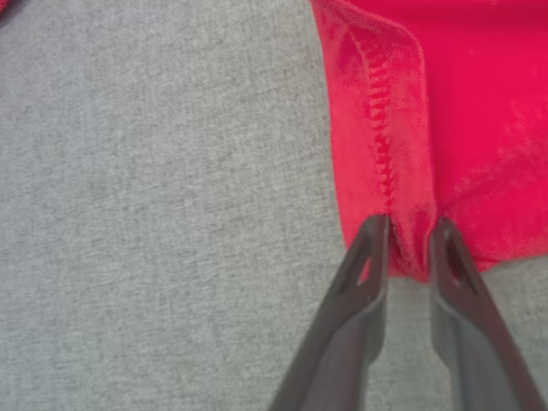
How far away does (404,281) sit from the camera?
10.7 cm

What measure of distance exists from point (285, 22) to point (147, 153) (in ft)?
0.197

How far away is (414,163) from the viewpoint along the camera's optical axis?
10.5 centimetres

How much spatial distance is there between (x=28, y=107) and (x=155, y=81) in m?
0.063

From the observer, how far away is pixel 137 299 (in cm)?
15.0

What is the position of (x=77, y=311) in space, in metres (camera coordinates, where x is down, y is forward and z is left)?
(0.034, 0.163, 0.062)

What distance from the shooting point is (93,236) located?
16.3 centimetres

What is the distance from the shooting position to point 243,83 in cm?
13.7

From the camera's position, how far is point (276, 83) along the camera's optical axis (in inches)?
5.15

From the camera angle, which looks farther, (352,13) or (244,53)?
(244,53)

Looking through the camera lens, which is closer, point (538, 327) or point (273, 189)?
point (538, 327)

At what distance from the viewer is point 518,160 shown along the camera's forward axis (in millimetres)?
93

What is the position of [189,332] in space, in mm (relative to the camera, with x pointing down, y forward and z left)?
(37, 138, 24)

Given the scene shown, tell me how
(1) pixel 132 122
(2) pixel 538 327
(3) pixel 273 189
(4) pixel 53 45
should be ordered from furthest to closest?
(4) pixel 53 45 > (1) pixel 132 122 > (3) pixel 273 189 > (2) pixel 538 327

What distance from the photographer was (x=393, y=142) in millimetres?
109

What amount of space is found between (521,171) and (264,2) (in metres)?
0.090

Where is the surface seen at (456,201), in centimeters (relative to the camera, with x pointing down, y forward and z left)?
(-0.1, 10.0, -4.3)

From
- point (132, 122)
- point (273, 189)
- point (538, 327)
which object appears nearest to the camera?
point (538, 327)

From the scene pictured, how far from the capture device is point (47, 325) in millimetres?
170

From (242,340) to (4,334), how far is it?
10.1 centimetres

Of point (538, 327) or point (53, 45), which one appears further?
point (53, 45)

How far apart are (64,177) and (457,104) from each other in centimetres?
13.5
